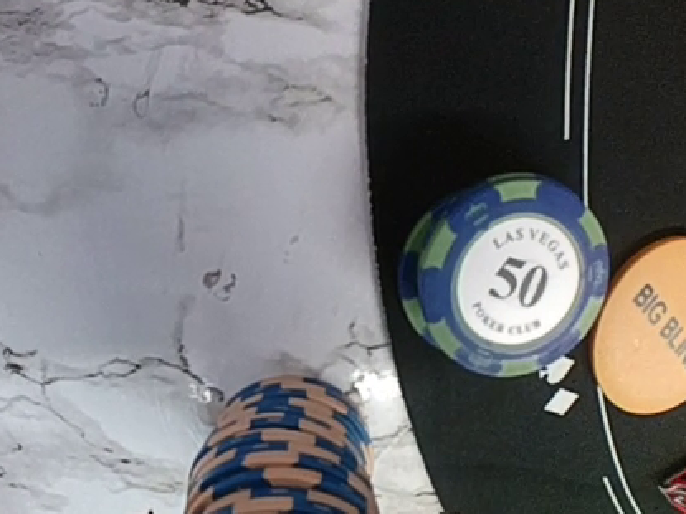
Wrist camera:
Do you think point (70, 336) or point (559, 228) is closer to the camera? That would be point (559, 228).
What's the depth to point (61, 252)? I'd say 12.0 cm.
Give me the direct distance from point (480, 157) to point (61, 252). I get 9.8 cm.
As seen in the photo, which lies farther from the camera: point (480, 157) or point (609, 504)? Point (609, 504) is the more distant one.
I need the actual distance from point (70, 336) to point (478, 471), not the on-screen one. Just about 11.2 cm.
Quick one: depth of point (478, 471)? 14.1 cm.
